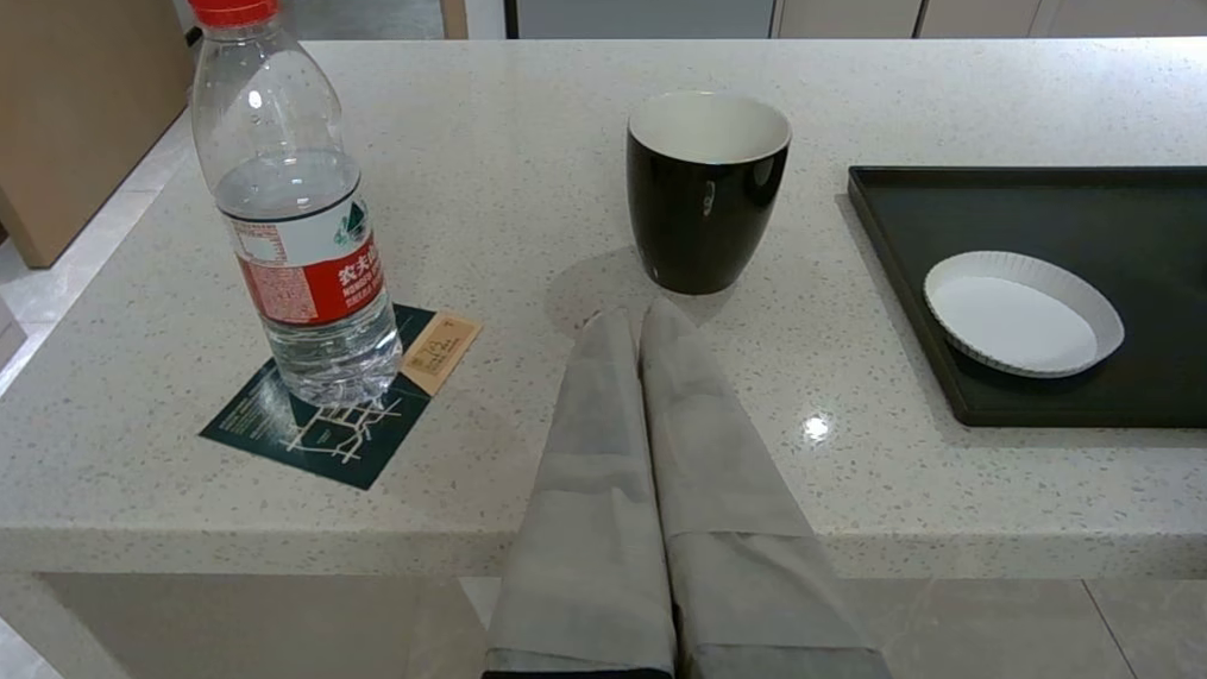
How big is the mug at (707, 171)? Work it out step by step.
True size ≈ 12.0 cm
Edge pixels: (701, 293), (711, 93)
Size in the image = sqrt((711 - 701)^2 + (293 - 93)^2) = 200 px
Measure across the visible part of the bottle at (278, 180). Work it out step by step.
True size ≈ 5.7 cm
Edge pixels: (215, 199), (352, 159)
Size in the image = sqrt((352 - 215)^2 + (199 - 159)^2) = 143 px
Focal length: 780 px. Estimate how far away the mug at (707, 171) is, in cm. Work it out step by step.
Distance from the camera = focal length * true size / size in the image = 780 * 12.0 / 200 = 46.8 cm
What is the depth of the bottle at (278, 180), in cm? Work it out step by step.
Distance from the camera = focal length * true size / size in the image = 780 * 5.7 / 143 = 31.1 cm
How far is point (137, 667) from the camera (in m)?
0.452
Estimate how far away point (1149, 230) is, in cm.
51.4
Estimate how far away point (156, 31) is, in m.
2.277
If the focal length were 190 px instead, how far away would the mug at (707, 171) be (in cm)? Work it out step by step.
Distance from the camera = focal length * true size / size in the image = 190 * 12.0 / 200 = 11.4 cm
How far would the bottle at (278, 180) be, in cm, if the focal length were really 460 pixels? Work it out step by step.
Distance from the camera = focal length * true size / size in the image = 460 * 5.7 / 143 = 18.3 cm
